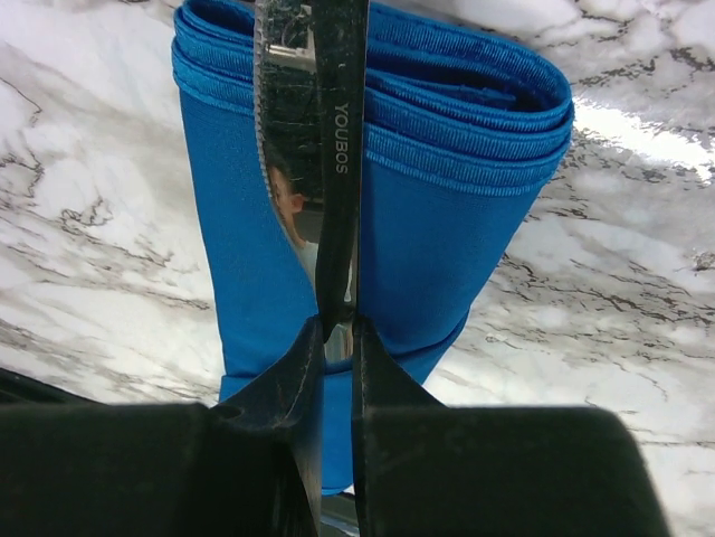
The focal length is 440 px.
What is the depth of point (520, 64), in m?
0.088
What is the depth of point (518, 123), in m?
0.082
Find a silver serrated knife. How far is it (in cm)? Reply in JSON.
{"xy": [311, 41], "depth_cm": 7.9}
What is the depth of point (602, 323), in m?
0.145
